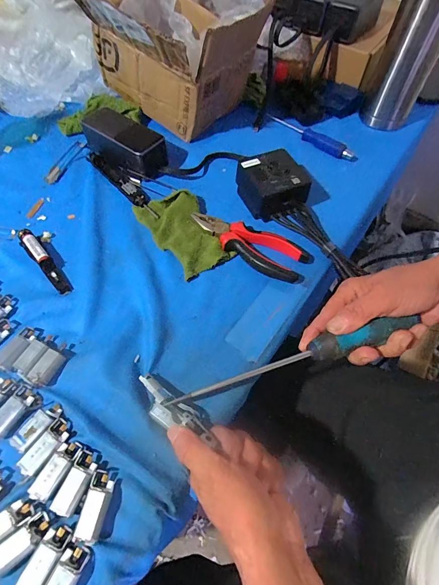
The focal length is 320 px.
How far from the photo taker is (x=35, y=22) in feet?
1.889

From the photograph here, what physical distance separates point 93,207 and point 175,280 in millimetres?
173

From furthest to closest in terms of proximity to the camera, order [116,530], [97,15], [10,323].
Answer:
[97,15], [10,323], [116,530]

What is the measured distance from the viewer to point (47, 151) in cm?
51.1

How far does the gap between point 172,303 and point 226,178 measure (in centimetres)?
22.8

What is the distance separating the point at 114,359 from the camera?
330 millimetres

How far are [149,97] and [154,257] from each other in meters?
0.279

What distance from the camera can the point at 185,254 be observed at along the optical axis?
38.9 centimetres

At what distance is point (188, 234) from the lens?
0.404 metres

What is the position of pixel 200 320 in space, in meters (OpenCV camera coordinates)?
(-0.021, 0.031, 0.355)

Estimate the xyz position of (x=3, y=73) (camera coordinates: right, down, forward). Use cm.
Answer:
(-39.4, -39.9, 58.3)

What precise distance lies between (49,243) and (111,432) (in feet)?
0.841

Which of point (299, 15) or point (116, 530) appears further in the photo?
point (299, 15)

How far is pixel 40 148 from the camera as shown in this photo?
0.517 m

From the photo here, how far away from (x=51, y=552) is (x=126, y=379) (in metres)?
0.138

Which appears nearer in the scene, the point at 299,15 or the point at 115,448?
the point at 115,448

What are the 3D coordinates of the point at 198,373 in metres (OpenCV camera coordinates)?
(-0.022, 0.084, 0.332)

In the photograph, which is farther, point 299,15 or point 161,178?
point 299,15

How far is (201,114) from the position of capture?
1.643 feet

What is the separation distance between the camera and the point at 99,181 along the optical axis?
467mm

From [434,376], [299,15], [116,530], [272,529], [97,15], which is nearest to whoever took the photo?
[272,529]

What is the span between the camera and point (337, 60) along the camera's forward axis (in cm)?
55.0

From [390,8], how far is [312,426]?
2.531 ft
